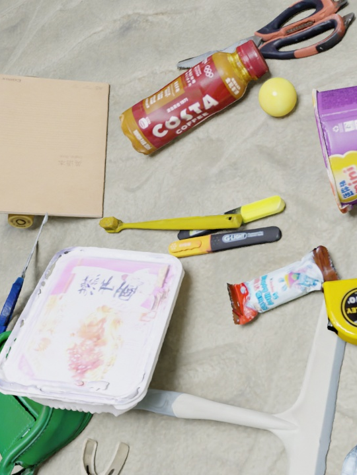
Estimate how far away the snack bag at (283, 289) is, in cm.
55.0
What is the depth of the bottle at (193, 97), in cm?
68.6
